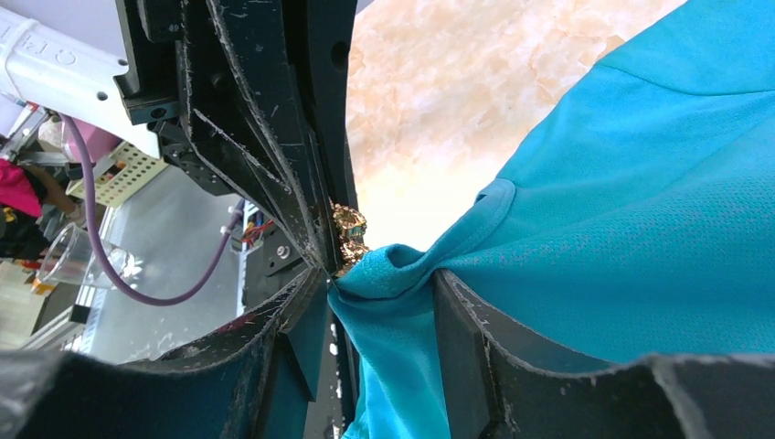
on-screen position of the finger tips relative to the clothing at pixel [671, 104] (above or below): below
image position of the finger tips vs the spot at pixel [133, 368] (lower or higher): higher
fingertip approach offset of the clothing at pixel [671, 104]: 12.5 cm
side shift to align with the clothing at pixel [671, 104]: 17.5 cm right
